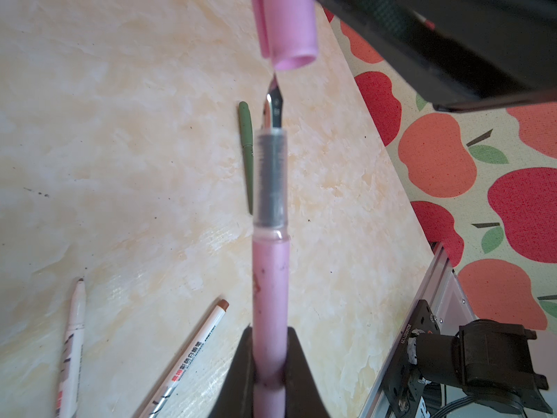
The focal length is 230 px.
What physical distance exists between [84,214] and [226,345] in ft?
0.528

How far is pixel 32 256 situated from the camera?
0.501 feet

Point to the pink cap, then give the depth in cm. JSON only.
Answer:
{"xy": [295, 32], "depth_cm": 5.8}

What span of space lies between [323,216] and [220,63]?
0.245m

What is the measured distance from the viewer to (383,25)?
71 millimetres

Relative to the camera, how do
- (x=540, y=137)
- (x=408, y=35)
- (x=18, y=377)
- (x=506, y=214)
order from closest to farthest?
(x=408, y=35)
(x=18, y=377)
(x=540, y=137)
(x=506, y=214)

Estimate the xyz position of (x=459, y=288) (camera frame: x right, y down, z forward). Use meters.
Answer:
(0.447, 0.183, 0.606)

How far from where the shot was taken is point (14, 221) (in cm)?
15.1

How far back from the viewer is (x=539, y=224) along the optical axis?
1.591ft

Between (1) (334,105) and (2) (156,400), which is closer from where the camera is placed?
(2) (156,400)

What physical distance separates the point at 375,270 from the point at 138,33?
443mm

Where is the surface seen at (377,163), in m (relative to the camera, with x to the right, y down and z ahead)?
(0.209, -0.092, 0.509)

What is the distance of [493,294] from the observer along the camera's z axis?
579mm

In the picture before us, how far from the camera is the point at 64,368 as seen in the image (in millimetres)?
147

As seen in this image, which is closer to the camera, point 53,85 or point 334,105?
point 53,85

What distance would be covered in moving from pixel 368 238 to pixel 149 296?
34.6 cm

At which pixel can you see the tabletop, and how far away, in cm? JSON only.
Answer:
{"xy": [83, 145], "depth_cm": 18.6}

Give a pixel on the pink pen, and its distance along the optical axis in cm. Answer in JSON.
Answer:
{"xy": [269, 289], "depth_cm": 7.0}

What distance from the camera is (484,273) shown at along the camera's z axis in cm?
57.5

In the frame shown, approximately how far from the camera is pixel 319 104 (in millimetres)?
429
